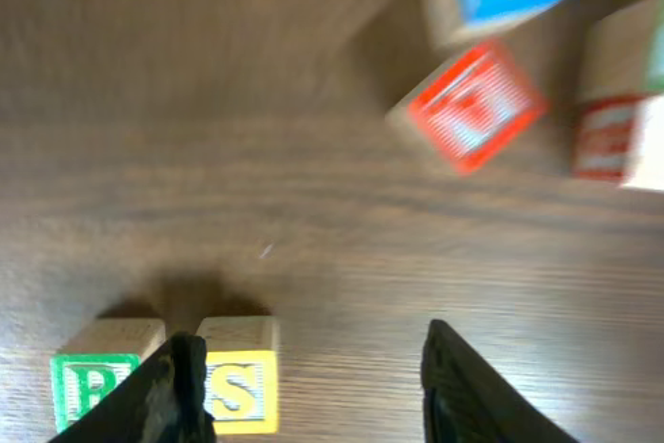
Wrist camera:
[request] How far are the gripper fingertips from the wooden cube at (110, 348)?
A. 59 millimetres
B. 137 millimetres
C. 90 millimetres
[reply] C
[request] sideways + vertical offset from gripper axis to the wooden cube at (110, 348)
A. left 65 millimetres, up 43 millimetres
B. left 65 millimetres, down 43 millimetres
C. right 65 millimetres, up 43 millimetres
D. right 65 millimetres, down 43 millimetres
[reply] B
